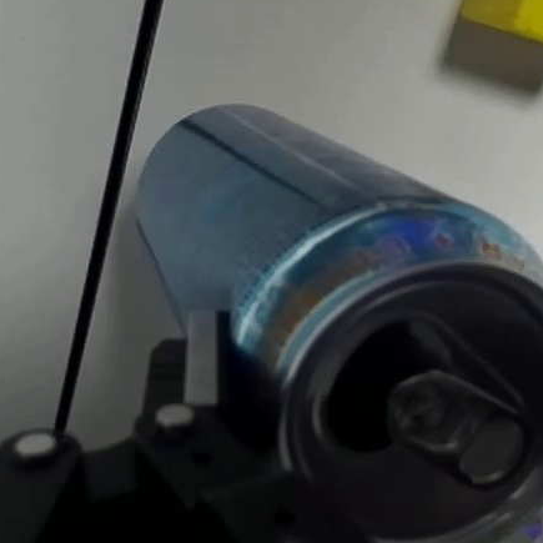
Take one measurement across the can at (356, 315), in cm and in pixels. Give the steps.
True span ~ 5.0 cm
Opposite edges: (274, 423), (447, 196)
Span in pixels = sqrt((447 - 274)**2 + (423 - 196)**2) = 285 px
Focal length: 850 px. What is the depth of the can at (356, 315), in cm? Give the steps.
Depth = focal length * true span / span in pixels = 850 * 5.0 / 285 = 14.9 cm
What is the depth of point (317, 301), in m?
0.14
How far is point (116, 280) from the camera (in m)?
0.38
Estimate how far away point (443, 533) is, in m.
0.15
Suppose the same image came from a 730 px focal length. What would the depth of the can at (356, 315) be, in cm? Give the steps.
Depth = focal length * true span / span in pixels = 730 * 5.0 / 285 = 12.8 cm
